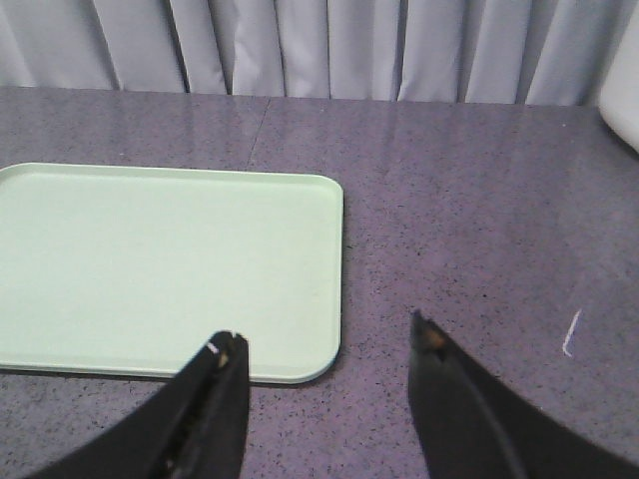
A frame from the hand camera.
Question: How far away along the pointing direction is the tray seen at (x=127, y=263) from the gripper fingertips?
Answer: 29.3 cm

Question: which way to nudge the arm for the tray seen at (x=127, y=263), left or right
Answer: left

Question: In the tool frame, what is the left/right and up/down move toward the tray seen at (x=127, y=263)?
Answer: 17.0 cm left and 10.9 cm down

